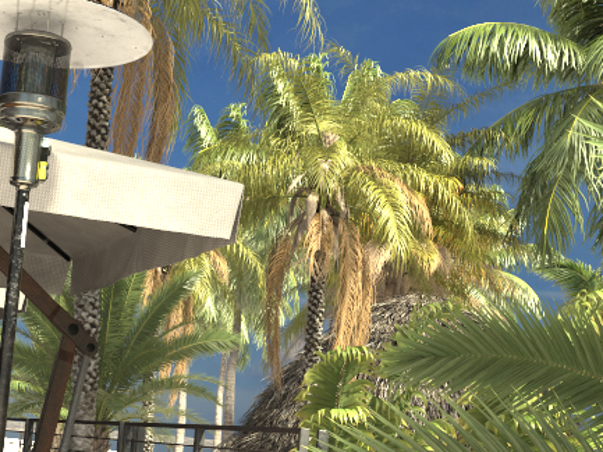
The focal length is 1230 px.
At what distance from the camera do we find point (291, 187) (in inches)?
851

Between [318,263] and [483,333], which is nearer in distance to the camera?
[483,333]

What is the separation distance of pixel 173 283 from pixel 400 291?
1106 cm

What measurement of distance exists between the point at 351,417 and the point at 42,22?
8893mm

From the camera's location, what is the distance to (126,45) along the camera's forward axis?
3.91 metres

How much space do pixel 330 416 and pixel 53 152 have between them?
8.60m

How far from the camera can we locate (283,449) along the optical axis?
21979 mm

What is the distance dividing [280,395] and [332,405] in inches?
404

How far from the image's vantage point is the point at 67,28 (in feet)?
12.7

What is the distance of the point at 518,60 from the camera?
2964cm

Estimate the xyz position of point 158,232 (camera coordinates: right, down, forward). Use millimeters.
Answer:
(-621, 29, 5339)

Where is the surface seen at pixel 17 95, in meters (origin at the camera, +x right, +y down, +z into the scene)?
(-0.84, -0.39, 3.64)

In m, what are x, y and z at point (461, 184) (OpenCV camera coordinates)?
(3.65, -0.93, 29.27)

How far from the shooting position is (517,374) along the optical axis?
190 inches

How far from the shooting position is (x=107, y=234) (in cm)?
587

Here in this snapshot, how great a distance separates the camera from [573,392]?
4.70 meters

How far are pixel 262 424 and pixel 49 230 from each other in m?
17.3

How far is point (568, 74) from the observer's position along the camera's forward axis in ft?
97.9

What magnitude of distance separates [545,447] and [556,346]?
1.15 m
